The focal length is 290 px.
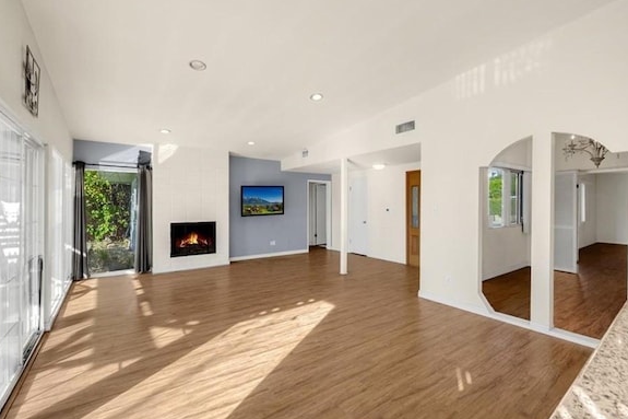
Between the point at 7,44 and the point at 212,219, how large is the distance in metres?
4.90

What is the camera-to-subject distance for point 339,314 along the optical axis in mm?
3668

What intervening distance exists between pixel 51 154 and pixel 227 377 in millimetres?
3130

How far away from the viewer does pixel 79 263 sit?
17.2 ft

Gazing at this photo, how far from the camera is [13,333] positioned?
220cm

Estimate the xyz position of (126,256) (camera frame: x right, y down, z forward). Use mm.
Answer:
(-3909, 974, 5787)

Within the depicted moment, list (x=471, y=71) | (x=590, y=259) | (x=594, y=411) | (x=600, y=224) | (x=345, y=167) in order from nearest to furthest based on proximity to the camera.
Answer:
(x=594, y=411) → (x=471, y=71) → (x=345, y=167) → (x=590, y=259) → (x=600, y=224)

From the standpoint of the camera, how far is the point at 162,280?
5.26 m

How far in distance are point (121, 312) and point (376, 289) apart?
3.71 meters

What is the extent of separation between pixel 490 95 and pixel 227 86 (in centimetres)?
323

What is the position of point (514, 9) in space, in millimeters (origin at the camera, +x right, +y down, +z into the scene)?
(1797, -1794, 2637)

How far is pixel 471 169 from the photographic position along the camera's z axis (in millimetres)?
3779

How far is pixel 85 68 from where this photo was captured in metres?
2.85

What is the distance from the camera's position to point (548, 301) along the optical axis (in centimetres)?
316

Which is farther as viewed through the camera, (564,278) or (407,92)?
(564,278)

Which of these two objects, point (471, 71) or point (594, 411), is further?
point (471, 71)

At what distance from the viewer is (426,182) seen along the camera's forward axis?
14.1 feet

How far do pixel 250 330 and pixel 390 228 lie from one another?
15.7 feet

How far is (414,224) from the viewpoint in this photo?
21.7ft

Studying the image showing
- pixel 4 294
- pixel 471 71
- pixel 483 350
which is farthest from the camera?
pixel 471 71

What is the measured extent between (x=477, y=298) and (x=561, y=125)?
2157mm

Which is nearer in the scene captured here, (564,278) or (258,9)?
(258,9)

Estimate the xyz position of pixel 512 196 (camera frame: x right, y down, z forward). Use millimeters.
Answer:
(4046, -269, 6017)
